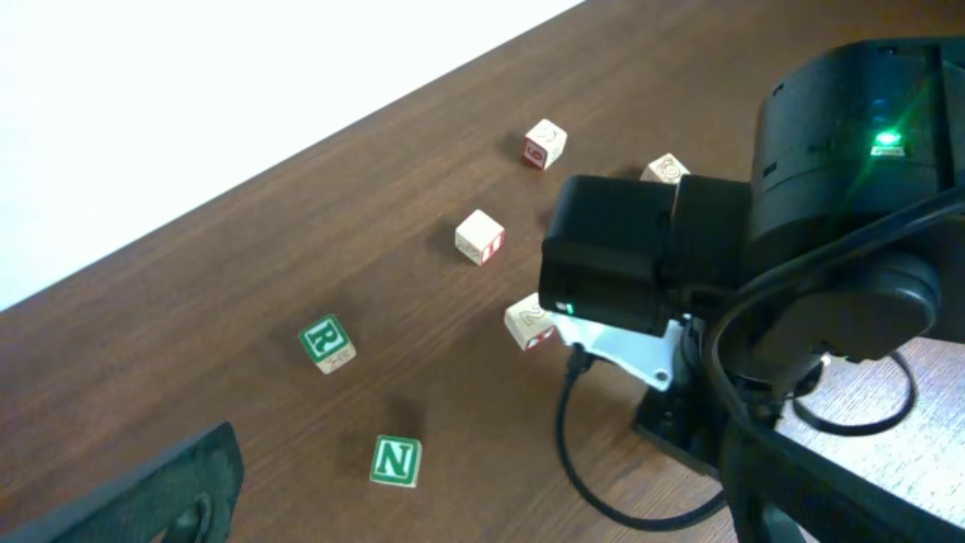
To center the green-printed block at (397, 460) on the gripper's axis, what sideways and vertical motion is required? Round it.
left 0.06 m, down 0.19 m
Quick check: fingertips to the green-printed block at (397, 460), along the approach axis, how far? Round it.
roughly 0.17 m
